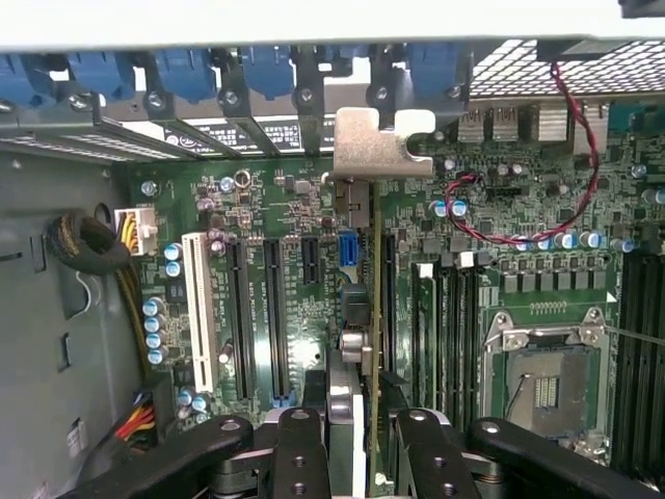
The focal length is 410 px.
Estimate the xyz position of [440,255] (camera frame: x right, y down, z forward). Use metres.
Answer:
(0.061, 0.001, 0.229)

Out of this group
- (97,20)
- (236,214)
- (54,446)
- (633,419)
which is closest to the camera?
(97,20)

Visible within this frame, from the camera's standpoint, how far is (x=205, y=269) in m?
0.216

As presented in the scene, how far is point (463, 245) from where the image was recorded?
22.4cm

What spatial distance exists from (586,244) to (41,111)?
253 mm

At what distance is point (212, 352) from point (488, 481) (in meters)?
0.164

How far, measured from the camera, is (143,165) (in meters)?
0.216

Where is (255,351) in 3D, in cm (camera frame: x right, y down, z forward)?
(-4.3, 5.5, 23.1)

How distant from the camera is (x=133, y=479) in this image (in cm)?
7.7

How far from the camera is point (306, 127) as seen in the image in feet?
0.447

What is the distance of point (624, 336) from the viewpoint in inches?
9.27

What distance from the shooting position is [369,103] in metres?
0.113

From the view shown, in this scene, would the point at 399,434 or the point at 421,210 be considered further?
the point at 421,210

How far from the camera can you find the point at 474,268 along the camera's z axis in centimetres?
22.7

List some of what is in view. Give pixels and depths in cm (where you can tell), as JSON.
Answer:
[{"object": "gpu", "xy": [364, 312]}, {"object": "blue latches", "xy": [259, 74], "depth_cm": 9.8}]

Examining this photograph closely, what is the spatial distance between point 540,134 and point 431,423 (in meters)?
0.156

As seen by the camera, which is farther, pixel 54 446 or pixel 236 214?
pixel 236 214
